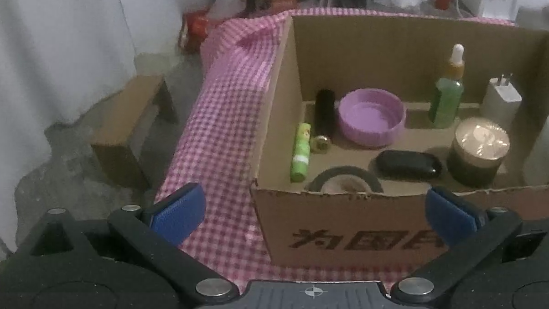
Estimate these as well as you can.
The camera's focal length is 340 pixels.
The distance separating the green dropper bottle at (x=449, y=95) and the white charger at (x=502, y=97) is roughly 61 mm.
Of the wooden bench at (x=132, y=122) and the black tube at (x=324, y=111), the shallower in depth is the black tube.
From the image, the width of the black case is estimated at 28 mm.
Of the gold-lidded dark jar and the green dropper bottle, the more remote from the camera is the green dropper bottle.
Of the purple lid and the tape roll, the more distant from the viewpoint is the purple lid.
